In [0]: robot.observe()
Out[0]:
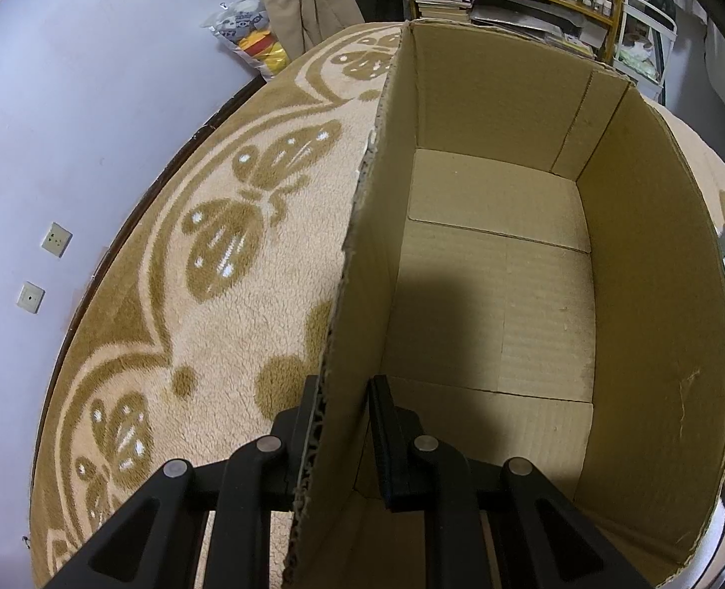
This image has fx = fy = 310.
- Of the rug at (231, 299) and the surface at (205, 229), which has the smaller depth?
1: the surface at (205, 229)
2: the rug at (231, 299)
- 2: the rug at (231, 299)
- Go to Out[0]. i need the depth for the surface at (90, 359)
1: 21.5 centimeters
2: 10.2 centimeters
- 1: 21.5 centimeters
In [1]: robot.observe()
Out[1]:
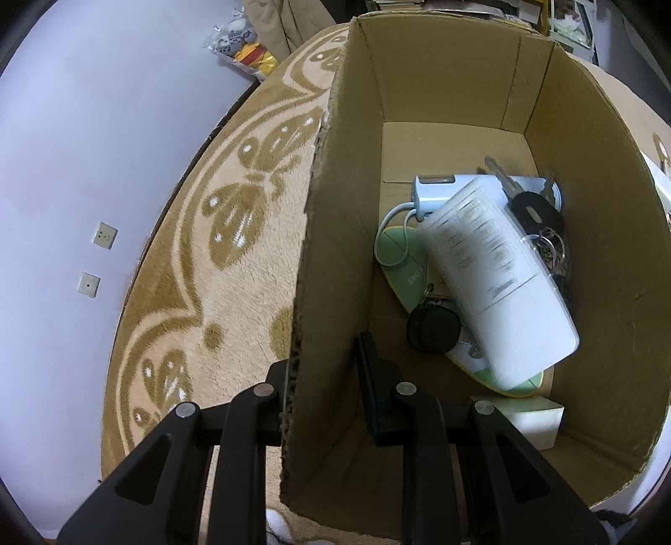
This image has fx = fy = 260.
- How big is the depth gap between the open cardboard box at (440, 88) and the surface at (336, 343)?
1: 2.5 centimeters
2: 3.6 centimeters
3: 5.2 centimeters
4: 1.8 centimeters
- 3: 5.2 centimeters
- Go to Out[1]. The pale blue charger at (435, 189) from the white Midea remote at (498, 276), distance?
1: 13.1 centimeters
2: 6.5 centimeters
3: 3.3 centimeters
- 2: 6.5 centimeters
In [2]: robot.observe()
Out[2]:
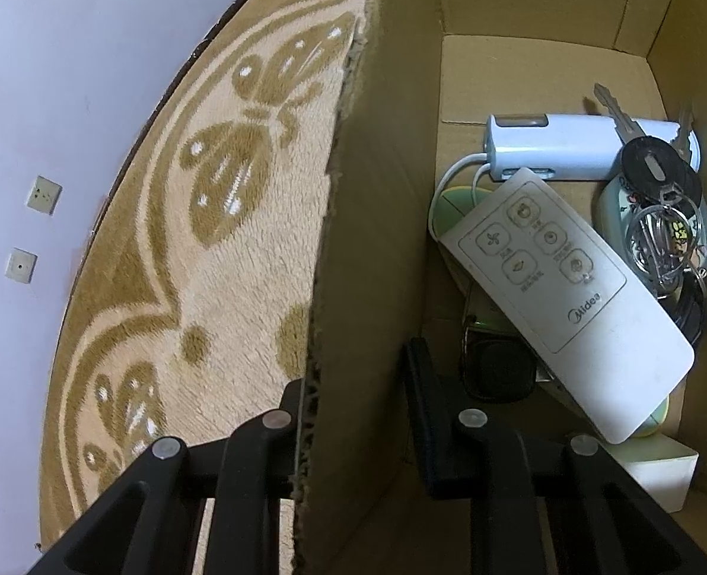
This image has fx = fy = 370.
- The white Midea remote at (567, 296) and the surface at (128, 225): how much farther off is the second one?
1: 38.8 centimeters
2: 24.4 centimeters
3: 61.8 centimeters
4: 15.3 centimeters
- 4: 15.3 centimeters
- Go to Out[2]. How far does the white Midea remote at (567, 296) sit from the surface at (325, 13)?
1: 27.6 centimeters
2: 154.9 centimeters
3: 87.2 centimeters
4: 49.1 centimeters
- 1: 27.6 centimeters
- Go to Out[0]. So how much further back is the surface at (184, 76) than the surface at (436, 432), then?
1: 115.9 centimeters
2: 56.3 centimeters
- 2: 56.3 centimeters
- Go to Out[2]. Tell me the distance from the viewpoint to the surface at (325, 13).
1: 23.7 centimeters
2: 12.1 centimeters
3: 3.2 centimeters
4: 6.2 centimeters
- 1: 23.7 centimeters
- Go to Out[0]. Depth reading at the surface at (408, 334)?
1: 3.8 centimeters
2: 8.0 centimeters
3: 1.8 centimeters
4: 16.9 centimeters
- 4: 16.9 centimeters
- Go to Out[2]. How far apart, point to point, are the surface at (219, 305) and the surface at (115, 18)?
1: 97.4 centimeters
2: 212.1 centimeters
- 1: 97.4 centimeters
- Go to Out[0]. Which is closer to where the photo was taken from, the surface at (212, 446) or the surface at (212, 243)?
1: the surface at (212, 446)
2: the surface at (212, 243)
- 1: the surface at (212, 446)
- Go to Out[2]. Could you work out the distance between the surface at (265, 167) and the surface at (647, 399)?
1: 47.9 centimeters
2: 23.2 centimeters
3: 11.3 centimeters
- 2: 23.2 centimeters
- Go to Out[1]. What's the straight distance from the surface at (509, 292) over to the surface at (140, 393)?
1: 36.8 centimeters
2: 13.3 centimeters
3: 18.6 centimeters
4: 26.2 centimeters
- 1: 36.8 centimeters
